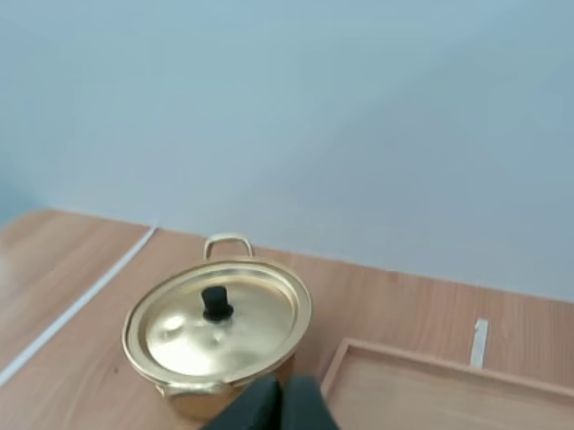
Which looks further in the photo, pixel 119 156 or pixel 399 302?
pixel 119 156

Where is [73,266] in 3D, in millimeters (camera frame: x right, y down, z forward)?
(-267, 66, 707)

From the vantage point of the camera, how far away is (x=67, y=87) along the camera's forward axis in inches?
27.29

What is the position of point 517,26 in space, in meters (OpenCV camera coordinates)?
(0.197, -0.161, 0.450)

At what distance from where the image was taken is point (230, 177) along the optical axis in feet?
2.197

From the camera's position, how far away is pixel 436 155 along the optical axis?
1.784 feet

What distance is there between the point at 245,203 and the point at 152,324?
0.741 ft

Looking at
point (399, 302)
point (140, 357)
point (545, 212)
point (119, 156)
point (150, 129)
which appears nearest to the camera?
point (140, 357)

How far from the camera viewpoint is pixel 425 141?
0.540 metres

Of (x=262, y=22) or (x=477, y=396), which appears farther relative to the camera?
(x=262, y=22)

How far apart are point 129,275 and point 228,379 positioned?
0.298 metres

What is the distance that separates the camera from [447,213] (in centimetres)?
57.5

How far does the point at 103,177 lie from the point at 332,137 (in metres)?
0.344

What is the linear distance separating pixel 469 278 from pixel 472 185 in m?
0.123

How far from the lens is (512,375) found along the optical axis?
0.461m

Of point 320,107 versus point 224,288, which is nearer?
point 224,288

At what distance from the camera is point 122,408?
0.506 m

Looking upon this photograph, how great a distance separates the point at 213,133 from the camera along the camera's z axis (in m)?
0.643

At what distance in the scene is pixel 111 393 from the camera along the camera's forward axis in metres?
0.524

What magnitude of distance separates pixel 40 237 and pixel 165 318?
0.354 meters

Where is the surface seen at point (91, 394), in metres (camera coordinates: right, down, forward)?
(-0.186, 0.173, 0.525)

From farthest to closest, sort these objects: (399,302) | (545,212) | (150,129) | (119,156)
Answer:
(119,156) > (150,129) > (399,302) > (545,212)

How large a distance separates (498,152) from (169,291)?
35.0cm
